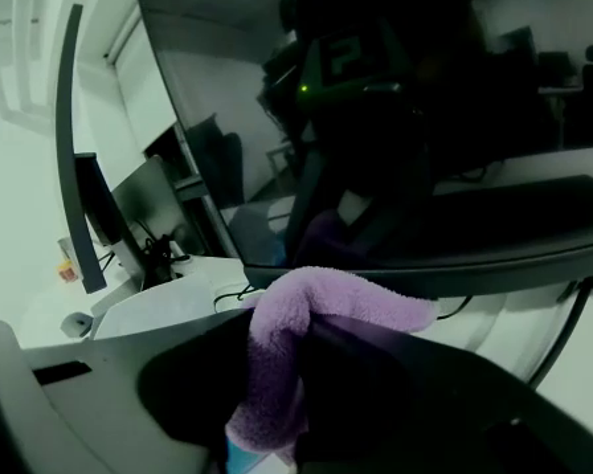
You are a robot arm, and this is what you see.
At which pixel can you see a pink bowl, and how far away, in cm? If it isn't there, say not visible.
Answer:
not visible
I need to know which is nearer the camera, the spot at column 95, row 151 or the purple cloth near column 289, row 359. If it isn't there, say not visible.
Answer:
the purple cloth near column 289, row 359
